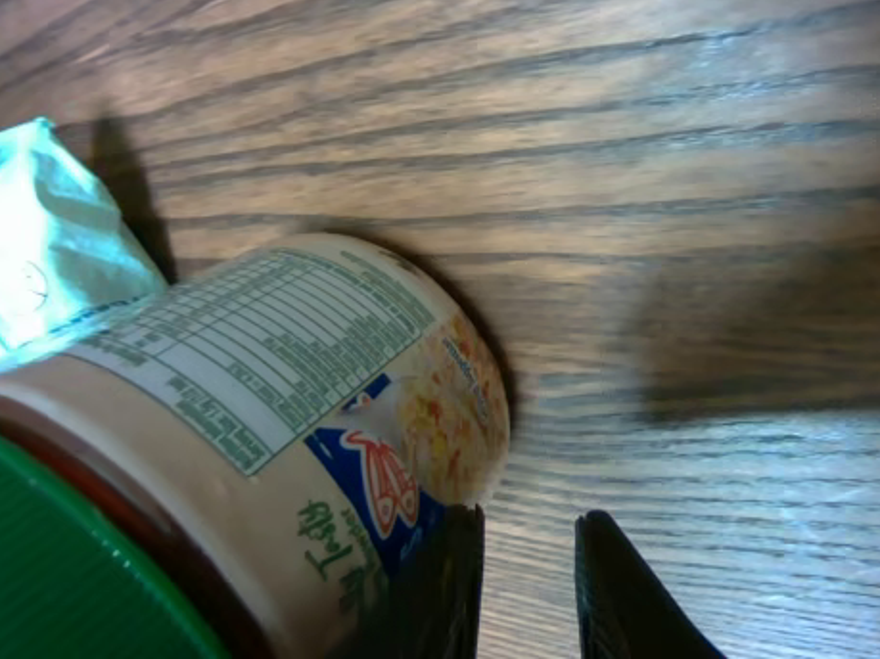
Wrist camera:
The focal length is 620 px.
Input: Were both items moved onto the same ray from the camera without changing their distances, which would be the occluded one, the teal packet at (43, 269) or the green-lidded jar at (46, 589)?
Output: the teal packet
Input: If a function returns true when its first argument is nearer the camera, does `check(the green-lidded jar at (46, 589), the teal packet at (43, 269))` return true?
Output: yes
